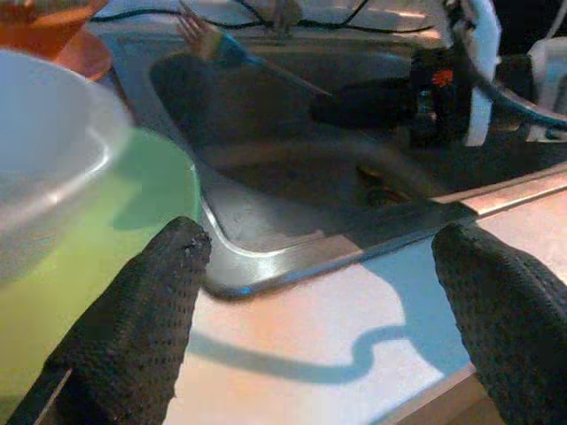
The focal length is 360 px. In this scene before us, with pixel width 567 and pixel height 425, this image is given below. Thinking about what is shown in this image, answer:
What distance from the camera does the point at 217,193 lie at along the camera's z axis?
0.767 feet

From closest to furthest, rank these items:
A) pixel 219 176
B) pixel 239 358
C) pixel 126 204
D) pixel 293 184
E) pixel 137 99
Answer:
pixel 239 358 < pixel 126 204 < pixel 219 176 < pixel 137 99 < pixel 293 184

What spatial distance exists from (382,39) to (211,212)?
1.906 feet

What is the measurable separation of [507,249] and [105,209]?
0.610 feet

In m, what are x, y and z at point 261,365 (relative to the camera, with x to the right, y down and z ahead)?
(-0.011, 0.066, 0.158)

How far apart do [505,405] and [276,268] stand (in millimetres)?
133

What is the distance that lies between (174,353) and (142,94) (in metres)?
0.31

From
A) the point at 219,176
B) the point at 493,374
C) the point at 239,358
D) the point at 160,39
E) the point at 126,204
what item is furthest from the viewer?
the point at 160,39

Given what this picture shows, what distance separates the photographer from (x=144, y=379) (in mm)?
63

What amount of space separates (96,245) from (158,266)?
0.12 m

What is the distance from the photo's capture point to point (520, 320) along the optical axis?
0.217 feet

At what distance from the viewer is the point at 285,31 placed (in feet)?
1.77

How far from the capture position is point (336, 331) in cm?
17.8

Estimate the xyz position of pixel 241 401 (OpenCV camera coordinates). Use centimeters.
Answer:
(-1.8, 7.6, 14.5)

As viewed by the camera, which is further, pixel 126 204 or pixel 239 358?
pixel 126 204

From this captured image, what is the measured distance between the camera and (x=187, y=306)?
0.274 feet

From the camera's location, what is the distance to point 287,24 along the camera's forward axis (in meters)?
0.53

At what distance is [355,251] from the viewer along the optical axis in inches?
8.44

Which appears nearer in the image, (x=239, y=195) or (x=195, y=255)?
(x=195, y=255)

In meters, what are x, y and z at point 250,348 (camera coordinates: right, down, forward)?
(-0.016, 0.060, 0.162)

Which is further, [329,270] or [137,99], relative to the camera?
[137,99]

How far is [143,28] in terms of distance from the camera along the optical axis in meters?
0.47
